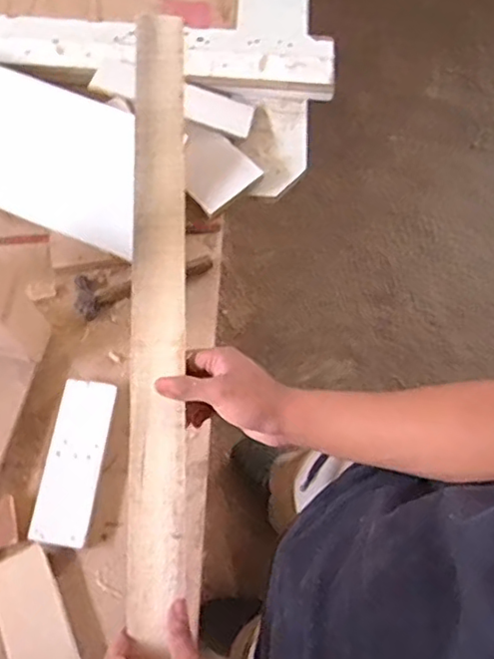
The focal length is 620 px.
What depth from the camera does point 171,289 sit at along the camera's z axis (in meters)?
0.615

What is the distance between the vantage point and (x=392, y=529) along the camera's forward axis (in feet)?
1.545

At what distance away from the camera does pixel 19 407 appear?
0.741 metres

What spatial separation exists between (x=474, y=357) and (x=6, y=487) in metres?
1.223

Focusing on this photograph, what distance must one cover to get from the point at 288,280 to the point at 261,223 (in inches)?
6.88

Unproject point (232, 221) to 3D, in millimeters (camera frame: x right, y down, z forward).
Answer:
(-41, -293, 1665)

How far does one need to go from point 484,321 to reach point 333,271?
1.323 ft

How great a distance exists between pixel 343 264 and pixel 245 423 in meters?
1.134

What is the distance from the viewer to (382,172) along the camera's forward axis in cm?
177.9

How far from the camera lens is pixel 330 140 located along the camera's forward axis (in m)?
1.772

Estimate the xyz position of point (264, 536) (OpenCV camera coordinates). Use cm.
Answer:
(3.8, 45.9, 142.6)

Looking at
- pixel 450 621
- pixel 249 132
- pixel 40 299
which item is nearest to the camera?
pixel 450 621

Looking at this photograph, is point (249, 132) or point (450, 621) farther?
point (249, 132)

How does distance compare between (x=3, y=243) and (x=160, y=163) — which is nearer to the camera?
(x=160, y=163)

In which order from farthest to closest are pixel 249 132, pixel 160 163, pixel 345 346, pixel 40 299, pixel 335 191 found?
pixel 335 191 → pixel 345 346 → pixel 249 132 → pixel 40 299 → pixel 160 163

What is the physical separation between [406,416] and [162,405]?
0.226 m

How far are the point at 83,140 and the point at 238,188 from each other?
22.4 cm

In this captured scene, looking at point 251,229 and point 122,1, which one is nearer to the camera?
point 122,1

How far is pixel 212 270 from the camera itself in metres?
0.833

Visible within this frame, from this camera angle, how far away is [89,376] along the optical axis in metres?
0.785

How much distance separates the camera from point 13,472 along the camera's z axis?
0.727 m

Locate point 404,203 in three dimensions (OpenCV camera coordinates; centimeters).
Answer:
(44.4, -35.6, 175.5)

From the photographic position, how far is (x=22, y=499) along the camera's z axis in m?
0.718
